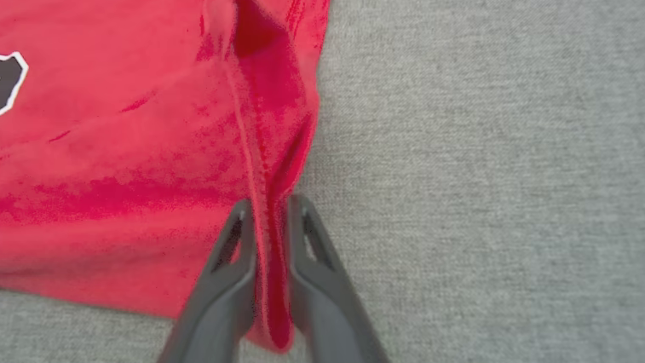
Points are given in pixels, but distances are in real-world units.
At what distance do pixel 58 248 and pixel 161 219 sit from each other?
0.04 m

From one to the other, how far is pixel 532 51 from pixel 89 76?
0.563 feet

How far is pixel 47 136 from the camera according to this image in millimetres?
151

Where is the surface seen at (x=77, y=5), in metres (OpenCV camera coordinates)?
(-0.124, -0.090, 0.196)

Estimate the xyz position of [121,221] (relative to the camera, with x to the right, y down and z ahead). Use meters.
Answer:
(-0.066, 0.014, 0.131)

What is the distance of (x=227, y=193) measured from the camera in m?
0.13

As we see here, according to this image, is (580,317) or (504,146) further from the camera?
(504,146)

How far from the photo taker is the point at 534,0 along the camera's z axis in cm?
16.6

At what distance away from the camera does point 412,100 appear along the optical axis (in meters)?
0.15

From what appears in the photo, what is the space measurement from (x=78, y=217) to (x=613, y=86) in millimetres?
180

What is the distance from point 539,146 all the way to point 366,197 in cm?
5.4

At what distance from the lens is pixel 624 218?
0.410 ft

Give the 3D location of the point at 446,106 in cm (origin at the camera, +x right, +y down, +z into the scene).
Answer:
(4.0, -2.4, 14.6)

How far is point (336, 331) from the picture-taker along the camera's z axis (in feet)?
0.22

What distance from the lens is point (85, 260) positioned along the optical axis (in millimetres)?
128

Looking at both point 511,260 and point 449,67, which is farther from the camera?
point 449,67

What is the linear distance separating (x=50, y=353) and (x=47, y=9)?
0.17 meters

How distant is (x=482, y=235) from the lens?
12.6cm

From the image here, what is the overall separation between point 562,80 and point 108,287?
162mm

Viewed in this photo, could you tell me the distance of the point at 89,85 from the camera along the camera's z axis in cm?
16.5

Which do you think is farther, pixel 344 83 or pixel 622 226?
pixel 344 83
